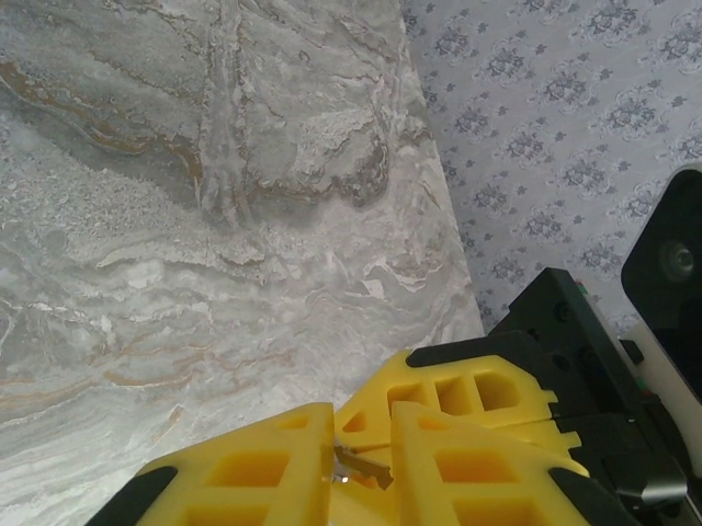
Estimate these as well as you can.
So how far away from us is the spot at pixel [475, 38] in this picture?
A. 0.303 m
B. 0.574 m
B.
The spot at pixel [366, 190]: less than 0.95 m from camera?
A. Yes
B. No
A.
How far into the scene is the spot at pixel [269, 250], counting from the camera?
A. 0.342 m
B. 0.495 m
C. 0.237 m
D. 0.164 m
A.
